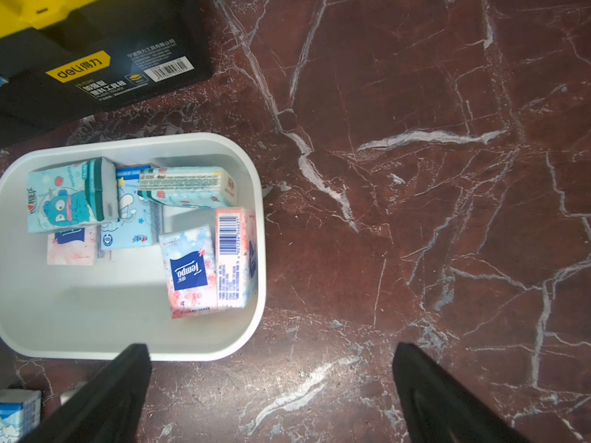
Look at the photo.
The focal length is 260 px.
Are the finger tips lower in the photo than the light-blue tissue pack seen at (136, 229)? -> Yes.
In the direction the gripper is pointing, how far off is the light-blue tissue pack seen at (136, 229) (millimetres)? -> 149 mm ahead.
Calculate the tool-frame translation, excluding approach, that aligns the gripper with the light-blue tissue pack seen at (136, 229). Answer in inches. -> To line the gripper up with the light-blue tissue pack seen at (136, 229) in its own frame, it should move 5.1 in left and 1.5 in down.
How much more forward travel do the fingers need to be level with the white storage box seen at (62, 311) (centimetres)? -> About 12.9 cm.
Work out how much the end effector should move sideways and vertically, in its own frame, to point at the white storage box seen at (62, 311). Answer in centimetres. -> Aligning the claw with the white storage box seen at (62, 311) in the gripper frame takes 21.5 cm left and 11.8 cm down.
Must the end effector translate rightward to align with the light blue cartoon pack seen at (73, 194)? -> No
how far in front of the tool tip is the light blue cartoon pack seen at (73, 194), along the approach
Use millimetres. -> That'd be 143 mm.
